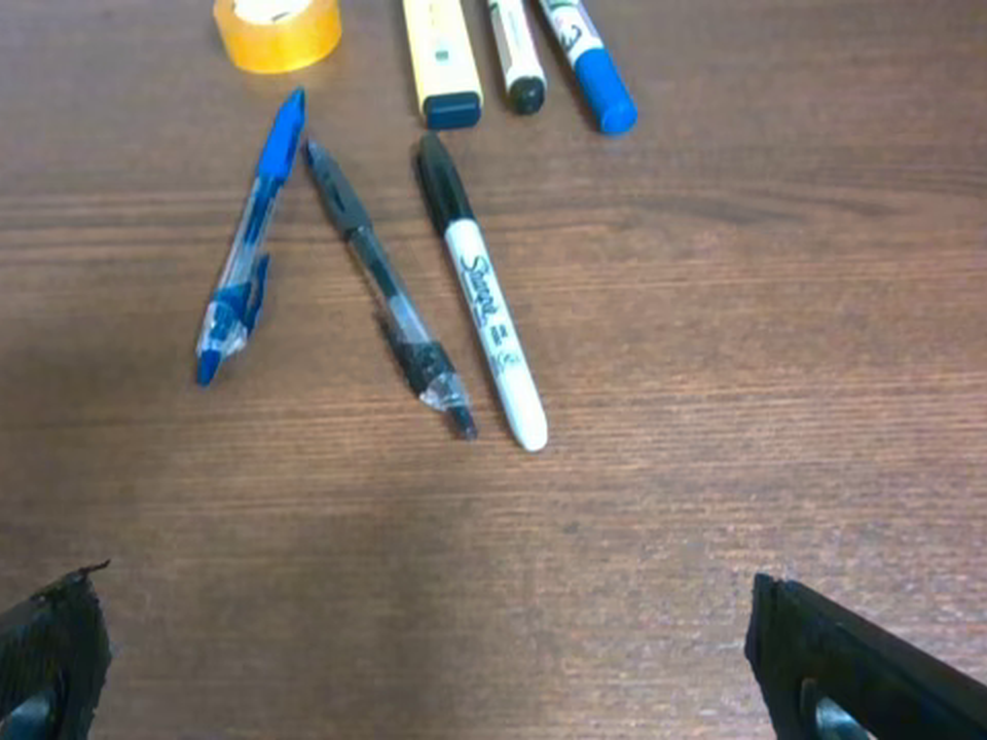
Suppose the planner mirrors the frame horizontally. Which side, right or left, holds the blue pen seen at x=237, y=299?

Right

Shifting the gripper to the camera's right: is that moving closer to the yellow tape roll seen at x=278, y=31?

No

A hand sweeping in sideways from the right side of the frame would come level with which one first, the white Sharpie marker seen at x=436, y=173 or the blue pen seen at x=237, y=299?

The white Sharpie marker

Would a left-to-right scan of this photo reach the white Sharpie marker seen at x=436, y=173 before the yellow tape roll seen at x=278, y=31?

No

